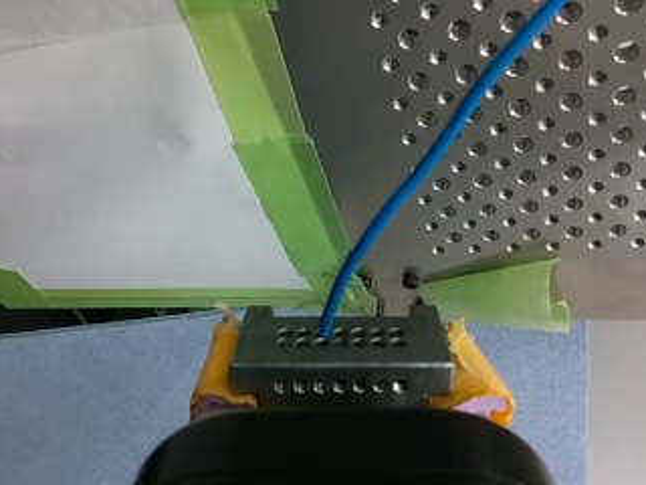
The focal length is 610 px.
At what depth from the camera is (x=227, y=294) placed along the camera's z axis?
1.443ft

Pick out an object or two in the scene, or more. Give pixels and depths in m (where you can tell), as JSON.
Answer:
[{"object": "perforated table", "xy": [606, 122], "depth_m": 0.262}, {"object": "blue cable", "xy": [404, 192]}]

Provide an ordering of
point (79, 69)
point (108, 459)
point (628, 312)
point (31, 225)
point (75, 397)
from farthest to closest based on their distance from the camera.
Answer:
point (108, 459) > point (75, 397) > point (31, 225) > point (628, 312) > point (79, 69)

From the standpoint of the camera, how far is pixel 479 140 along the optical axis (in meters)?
0.284

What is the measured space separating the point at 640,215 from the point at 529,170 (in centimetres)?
6.2

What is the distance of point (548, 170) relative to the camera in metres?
0.289

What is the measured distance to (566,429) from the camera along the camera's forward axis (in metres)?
0.487

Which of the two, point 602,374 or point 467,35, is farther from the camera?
point 602,374

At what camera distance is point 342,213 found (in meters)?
0.342

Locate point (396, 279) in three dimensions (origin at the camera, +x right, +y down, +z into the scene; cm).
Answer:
(4.6, 2.3, 37.8)

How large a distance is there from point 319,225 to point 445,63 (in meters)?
0.128

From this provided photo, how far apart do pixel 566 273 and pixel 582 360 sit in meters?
0.131

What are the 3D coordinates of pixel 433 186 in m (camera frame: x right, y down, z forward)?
(0.056, -0.028, 0.312)

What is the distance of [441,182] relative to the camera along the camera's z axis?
31.3 centimetres

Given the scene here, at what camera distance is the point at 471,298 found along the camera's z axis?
364mm

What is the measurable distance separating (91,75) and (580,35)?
22.7cm

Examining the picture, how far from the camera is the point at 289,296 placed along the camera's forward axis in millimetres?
427

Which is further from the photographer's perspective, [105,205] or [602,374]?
[602,374]
